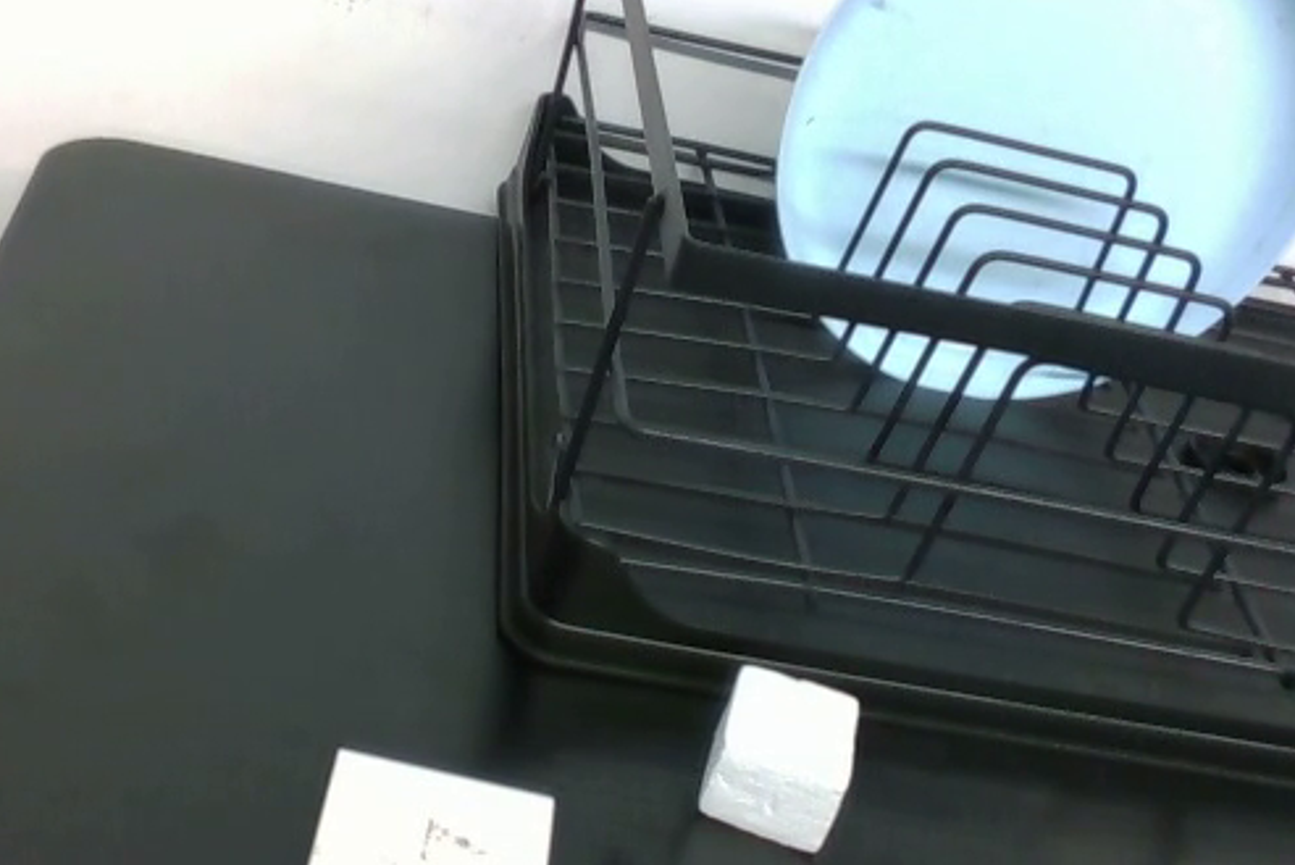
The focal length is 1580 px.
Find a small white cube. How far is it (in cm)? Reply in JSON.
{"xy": [781, 755], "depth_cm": 44.3}
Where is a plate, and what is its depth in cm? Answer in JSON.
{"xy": [1185, 90], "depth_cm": 62.5}
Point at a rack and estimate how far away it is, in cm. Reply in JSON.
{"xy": [1120, 558], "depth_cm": 57.8}
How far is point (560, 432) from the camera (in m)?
0.529
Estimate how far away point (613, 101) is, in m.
0.738
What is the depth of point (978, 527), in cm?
57.5
